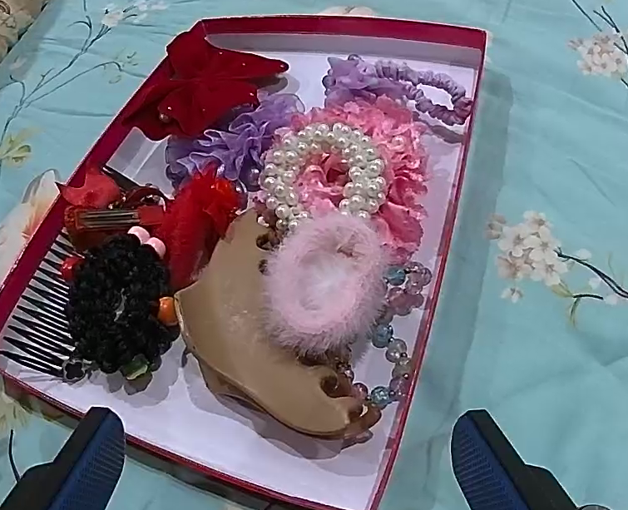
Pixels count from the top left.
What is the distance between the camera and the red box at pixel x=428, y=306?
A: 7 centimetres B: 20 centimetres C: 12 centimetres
B
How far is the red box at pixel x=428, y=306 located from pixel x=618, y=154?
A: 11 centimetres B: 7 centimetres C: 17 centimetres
C
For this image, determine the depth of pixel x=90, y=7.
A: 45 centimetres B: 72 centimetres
A
